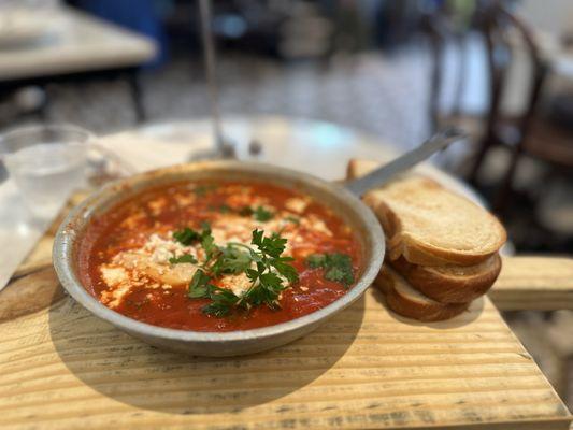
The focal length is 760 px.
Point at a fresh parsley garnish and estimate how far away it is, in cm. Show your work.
Pixel: (246, 263)
Endpoints: (189, 287), (292, 259)
Size in the image = √((292 − 189)² + (287 − 259)²) = 107 px
Real size ≈ 6.6 cm
Distance = focal length × real size ÷ size in the image = 760 × 6.6 ÷ 107 = 46.9 cm
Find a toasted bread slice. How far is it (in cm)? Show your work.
Pixel: (431, 221)
Endpoints: (348, 176), (496, 252)
Size in the image = √((496 − 348)² + (252 − 176)²) = 166 px
Real size ≈ 11.6 cm
Distance = focal length × real size ÷ size in the image = 760 × 11.6 ÷ 166 = 53.1 cm
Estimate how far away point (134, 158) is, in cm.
70.5
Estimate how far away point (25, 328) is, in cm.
47.5
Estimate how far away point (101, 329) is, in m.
0.471
